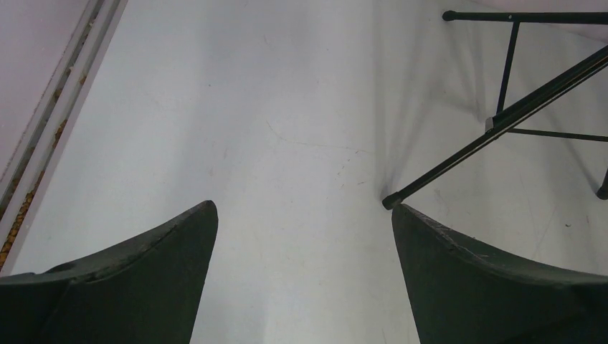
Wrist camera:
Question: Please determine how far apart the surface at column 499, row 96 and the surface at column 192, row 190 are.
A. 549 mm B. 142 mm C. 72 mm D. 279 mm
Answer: A

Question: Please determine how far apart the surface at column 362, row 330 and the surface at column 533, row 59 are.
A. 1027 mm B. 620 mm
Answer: B

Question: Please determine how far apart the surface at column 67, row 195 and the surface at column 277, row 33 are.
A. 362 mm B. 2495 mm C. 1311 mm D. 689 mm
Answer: A

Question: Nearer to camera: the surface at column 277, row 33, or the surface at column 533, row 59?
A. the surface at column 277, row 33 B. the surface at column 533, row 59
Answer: A

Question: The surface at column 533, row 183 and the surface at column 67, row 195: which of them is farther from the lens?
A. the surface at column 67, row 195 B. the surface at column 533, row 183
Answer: B

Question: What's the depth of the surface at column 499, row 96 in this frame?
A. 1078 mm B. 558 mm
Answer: B

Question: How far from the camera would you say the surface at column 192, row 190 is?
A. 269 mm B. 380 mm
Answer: B

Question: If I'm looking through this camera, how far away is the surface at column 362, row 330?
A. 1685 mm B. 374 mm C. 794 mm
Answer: B

